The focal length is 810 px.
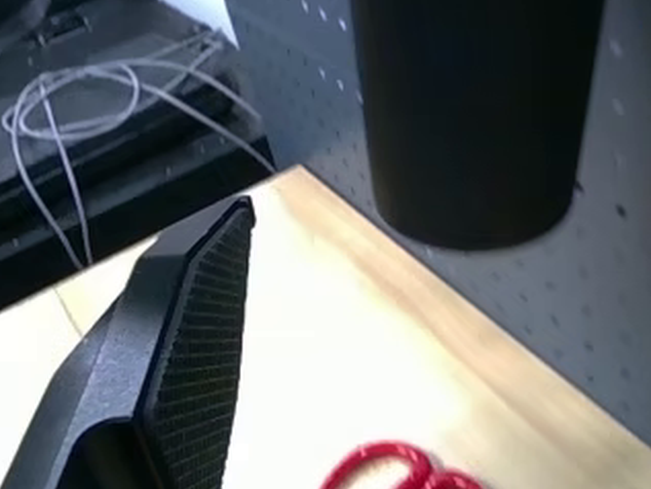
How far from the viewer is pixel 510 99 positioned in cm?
19.2

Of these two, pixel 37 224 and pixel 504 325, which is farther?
pixel 37 224

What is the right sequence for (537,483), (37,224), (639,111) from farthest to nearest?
(37,224)
(537,483)
(639,111)

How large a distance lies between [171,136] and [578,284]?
22.37 inches

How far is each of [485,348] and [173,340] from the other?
376 millimetres

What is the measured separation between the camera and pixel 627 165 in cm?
28.1

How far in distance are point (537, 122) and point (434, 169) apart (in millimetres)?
29

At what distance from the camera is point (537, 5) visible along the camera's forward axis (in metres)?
0.176

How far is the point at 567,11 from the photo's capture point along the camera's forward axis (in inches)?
7.13

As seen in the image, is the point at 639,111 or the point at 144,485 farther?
the point at 639,111

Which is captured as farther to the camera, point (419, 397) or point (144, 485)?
point (419, 397)

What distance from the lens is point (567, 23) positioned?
0.183 m

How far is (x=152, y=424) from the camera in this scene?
8.8 cm

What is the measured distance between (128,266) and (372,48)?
0.407 meters

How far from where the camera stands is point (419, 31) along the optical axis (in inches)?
7.29

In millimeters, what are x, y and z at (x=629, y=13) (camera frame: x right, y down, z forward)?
(97, -73, 242)

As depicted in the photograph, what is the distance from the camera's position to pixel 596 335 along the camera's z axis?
0.367m

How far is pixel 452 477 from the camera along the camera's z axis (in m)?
0.389

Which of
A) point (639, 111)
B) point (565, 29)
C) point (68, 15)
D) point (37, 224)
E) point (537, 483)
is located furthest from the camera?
point (68, 15)

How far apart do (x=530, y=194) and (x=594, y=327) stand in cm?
17.4

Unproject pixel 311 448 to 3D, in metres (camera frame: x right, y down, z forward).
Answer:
(-0.006, 0.104, 0.432)

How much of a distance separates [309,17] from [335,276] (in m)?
0.162

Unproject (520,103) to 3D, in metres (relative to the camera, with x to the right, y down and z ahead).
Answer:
(0.048, -0.035, 0.193)
